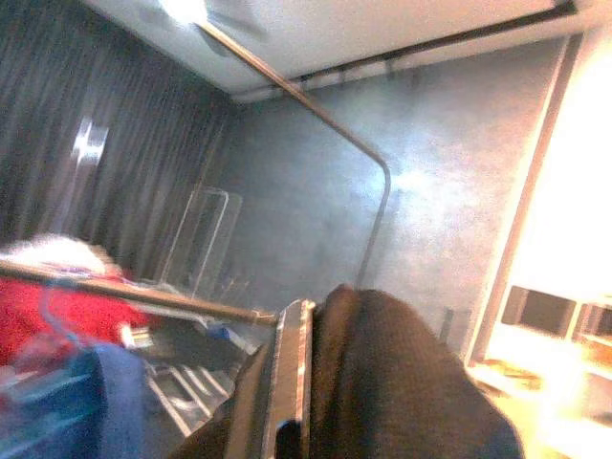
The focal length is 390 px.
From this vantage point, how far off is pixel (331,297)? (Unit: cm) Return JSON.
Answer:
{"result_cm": 10.2}
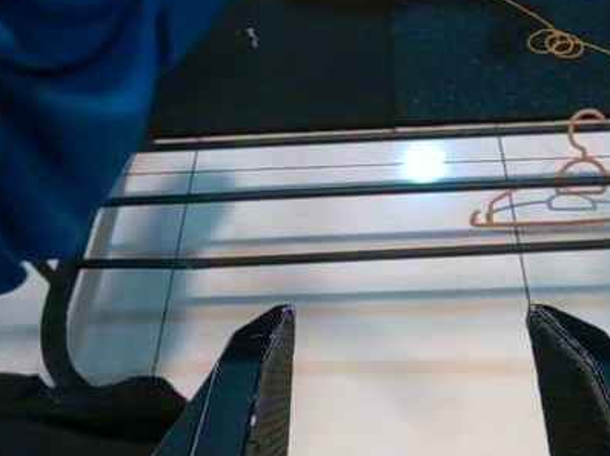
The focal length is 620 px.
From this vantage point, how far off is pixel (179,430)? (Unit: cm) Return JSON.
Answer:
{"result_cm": 8.0}
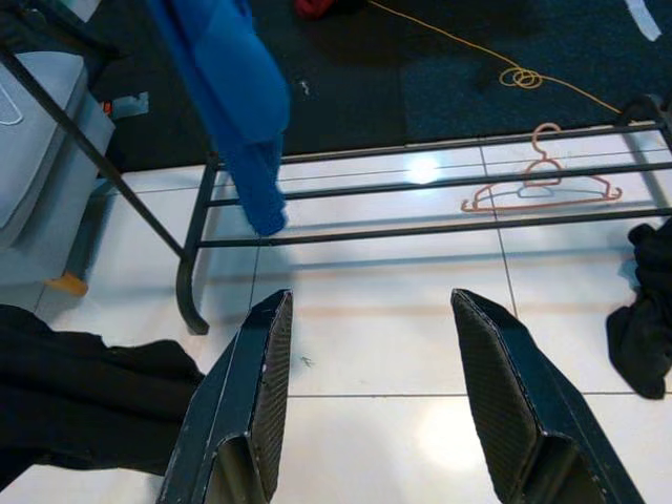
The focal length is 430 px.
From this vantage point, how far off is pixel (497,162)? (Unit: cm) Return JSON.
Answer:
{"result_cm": 104.3}
